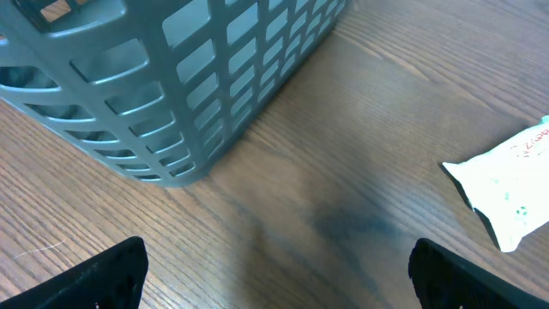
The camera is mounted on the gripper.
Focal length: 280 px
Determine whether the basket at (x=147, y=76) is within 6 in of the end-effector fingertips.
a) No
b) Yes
b
